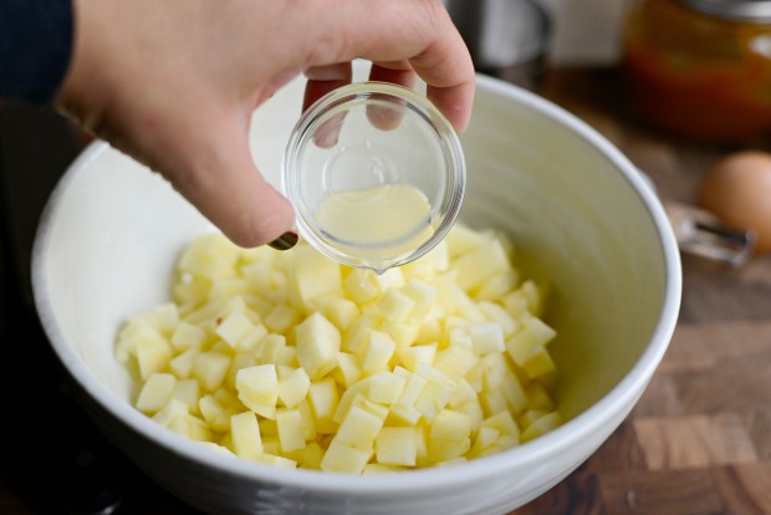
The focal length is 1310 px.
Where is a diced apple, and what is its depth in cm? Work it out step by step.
Position in the image: (317, 345)
Opposite edges: (316, 312), (318, 377)
Span in pixels = sqrt((318 - 316)**2 + (377 - 312)**2) = 65 px
Actual span ~ 2.5 cm
Distance from the camera = focal length * actual span / span in pixels = 1310 * 2.5 / 65 = 50.4 cm
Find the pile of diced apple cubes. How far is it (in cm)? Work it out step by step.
Position in the image: (348, 356)
Opposite edges: (117, 352), (554, 363)
Span in pixels = sqrt((554 - 117)**2 + (363 - 352)**2) = 437 px
Actual span ~ 17.3 cm
Distance from the camera = focal length * actual span / span in pixels = 1310 * 17.3 / 437 = 51.9 cm
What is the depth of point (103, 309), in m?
0.53
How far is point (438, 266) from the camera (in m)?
0.55
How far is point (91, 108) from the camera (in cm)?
40.6
